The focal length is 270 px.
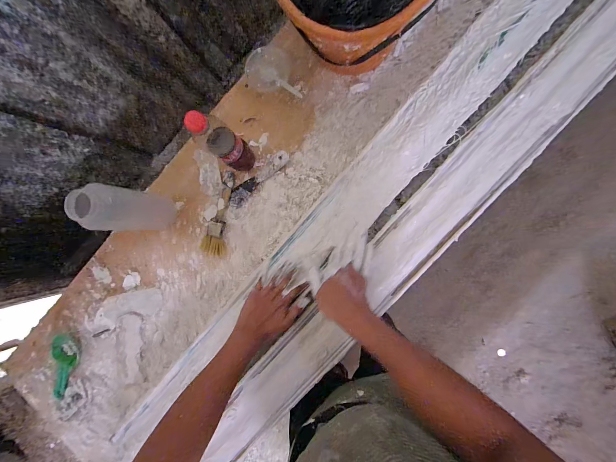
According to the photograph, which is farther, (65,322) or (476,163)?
(65,322)

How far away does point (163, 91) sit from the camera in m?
1.071

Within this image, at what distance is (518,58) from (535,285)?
3.704 ft

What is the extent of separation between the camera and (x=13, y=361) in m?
0.749

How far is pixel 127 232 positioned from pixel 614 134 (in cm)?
166.8

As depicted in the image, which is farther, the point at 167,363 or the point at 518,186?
the point at 518,186

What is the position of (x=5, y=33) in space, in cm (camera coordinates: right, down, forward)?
(-73.2, -47.7, 66.0)

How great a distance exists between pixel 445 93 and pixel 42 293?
1.392 meters

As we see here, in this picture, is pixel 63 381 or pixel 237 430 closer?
pixel 237 430

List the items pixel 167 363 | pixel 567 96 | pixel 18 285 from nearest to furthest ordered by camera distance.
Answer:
1. pixel 567 96
2. pixel 167 363
3. pixel 18 285

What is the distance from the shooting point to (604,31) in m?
0.498

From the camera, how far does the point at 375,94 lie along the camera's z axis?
24.43 inches

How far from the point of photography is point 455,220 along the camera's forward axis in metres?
0.547

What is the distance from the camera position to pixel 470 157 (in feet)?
1.730

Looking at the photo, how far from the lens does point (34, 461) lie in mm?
1549

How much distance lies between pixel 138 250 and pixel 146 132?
0.726 meters

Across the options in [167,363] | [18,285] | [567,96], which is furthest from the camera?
[18,285]

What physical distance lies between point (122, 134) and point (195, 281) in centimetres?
84.0

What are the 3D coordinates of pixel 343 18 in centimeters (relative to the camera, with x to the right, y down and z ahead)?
(5.6, -33.6, 43.1)

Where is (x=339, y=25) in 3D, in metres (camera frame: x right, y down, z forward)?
(0.051, -0.329, 0.436)

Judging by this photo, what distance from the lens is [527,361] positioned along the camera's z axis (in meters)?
1.277

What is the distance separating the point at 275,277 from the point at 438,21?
0.642 meters

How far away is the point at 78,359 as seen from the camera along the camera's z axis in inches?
27.00
